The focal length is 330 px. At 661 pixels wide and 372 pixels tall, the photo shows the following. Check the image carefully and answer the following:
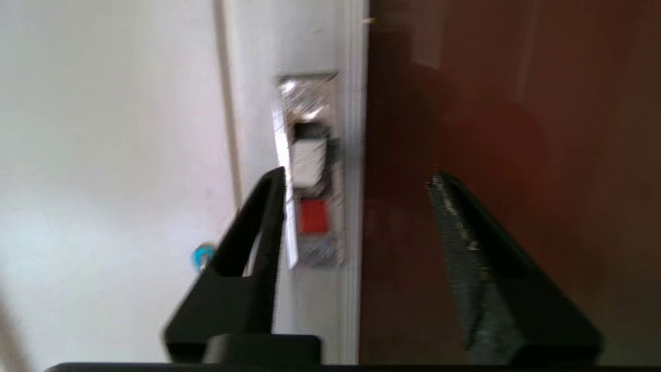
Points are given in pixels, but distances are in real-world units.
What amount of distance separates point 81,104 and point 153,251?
23.0 cm

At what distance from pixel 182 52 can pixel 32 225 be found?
16.52 inches

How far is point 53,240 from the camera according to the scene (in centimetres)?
55.1

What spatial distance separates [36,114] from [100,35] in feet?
0.562

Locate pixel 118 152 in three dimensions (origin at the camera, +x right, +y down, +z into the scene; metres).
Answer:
(-0.296, -0.047, 0.463)

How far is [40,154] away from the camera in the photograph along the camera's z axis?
49.5 cm

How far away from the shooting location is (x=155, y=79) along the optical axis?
412 mm

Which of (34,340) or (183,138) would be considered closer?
(183,138)

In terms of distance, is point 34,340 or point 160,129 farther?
point 34,340

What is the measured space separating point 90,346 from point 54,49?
1.731ft

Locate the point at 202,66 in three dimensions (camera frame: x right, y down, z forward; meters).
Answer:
(-0.152, -0.141, 0.393)

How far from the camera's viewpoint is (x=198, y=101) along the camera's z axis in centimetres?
41.0

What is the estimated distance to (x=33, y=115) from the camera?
0.472m

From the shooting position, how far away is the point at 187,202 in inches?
18.46

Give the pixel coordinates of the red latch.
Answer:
(314, 216)

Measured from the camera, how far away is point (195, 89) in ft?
1.329

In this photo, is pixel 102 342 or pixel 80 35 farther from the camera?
pixel 102 342

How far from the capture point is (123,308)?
0.571 meters
